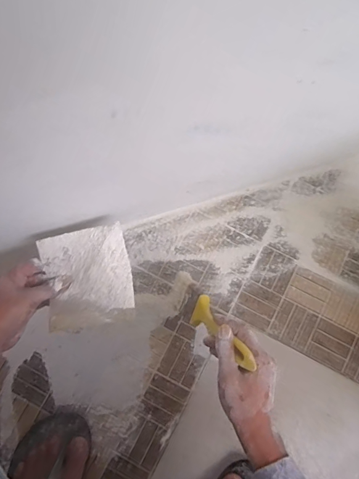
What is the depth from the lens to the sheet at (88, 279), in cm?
49.7
